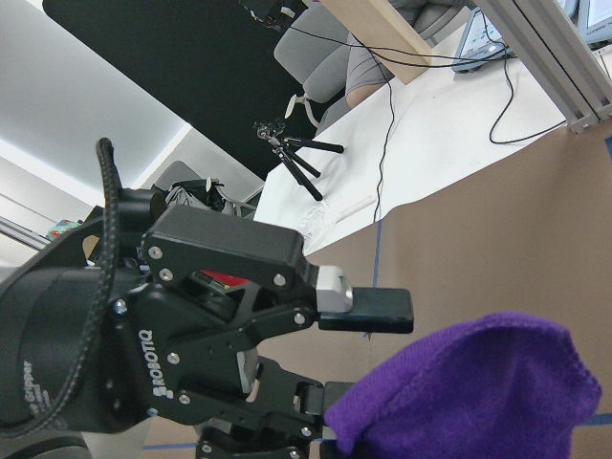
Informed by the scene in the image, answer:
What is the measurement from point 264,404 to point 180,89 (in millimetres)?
2877

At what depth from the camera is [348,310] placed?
18.3 cm

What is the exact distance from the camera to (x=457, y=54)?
112.4 cm

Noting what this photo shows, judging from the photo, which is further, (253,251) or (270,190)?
(270,190)

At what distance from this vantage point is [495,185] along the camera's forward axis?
683 mm

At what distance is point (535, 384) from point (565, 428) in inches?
1.04

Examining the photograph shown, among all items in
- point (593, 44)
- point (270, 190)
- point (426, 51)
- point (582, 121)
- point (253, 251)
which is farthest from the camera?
point (270, 190)

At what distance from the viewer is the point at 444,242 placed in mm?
707

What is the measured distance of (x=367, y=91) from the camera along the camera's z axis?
4.845 feet

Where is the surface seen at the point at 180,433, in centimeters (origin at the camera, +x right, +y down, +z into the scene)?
(-30.5, 49.5, 106.2)

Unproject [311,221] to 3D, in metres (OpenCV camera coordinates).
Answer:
(0.012, -0.020, 1.310)

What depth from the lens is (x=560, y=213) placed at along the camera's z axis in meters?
0.571

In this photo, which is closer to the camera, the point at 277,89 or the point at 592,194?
the point at 592,194

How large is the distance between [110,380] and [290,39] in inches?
93.90

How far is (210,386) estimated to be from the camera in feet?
0.681

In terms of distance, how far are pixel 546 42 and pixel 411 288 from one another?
38.6 cm

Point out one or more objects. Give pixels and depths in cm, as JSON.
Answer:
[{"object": "towel", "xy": [478, 391], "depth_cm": 18.8}]

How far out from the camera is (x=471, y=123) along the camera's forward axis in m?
0.979
